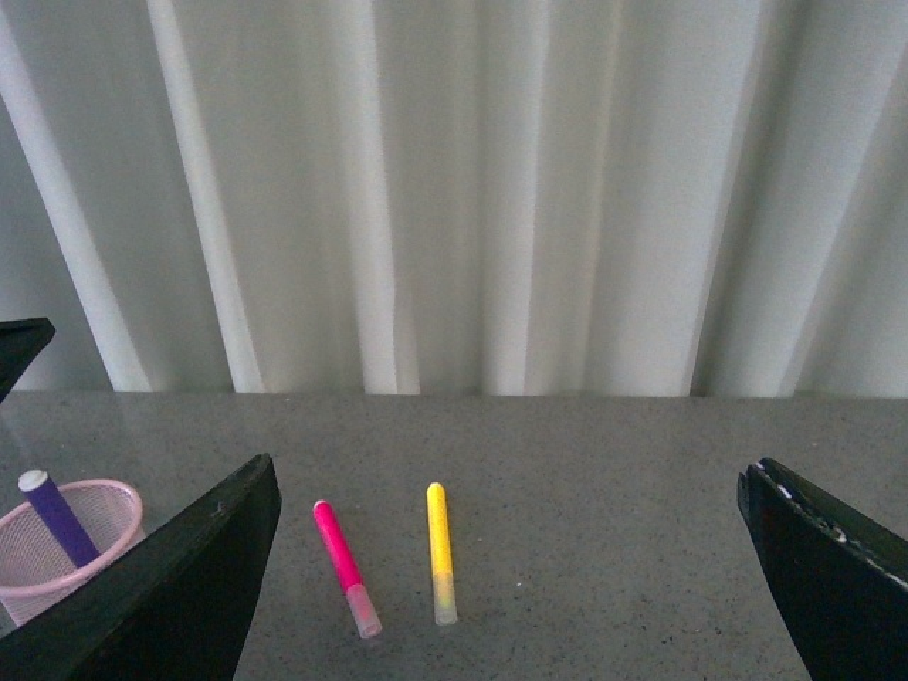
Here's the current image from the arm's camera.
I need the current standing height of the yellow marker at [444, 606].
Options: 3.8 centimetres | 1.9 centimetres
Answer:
1.9 centimetres
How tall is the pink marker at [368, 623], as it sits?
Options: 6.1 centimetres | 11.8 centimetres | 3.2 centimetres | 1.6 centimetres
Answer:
1.6 centimetres
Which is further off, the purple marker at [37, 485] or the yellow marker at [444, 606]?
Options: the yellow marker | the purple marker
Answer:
the yellow marker
